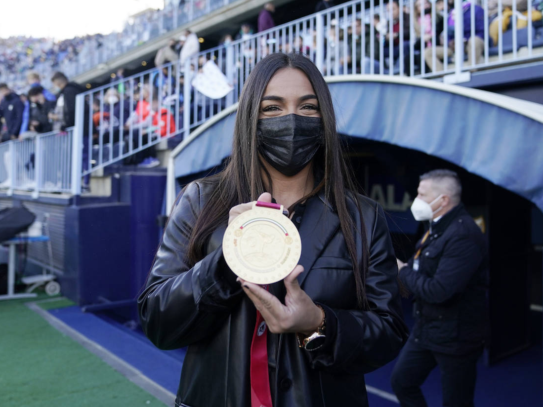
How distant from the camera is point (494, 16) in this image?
572 centimetres

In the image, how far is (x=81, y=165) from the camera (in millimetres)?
7983

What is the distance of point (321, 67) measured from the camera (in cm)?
645

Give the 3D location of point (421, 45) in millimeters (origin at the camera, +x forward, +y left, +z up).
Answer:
(5774, -1673, 1769)

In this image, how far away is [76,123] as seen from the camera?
7.89 metres

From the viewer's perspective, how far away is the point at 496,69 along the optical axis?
4.82 metres

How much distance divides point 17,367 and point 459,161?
4.49m

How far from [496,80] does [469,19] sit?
4.47 ft

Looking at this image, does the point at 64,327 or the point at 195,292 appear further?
the point at 64,327

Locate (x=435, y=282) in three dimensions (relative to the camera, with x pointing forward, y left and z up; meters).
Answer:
(3.46, -1.10, -0.53)

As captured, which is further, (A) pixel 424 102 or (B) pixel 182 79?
(B) pixel 182 79

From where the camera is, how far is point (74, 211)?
303 inches

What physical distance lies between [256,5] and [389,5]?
9358 mm

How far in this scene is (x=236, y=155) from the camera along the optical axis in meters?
1.62

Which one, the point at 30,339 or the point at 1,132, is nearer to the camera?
the point at 30,339

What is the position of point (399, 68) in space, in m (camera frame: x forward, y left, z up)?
(5.98, -1.48, 1.55)

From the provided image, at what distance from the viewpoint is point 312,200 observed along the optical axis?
1.63m

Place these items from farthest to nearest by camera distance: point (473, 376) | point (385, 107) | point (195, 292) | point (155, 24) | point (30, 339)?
point (155, 24), point (30, 339), point (385, 107), point (473, 376), point (195, 292)

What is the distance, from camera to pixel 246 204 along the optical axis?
4.38ft

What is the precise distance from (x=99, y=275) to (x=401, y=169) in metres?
4.49

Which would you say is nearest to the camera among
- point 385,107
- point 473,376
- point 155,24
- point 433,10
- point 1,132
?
point 473,376

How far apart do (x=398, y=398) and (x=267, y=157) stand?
8.58 ft

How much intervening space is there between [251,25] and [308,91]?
49.7 feet
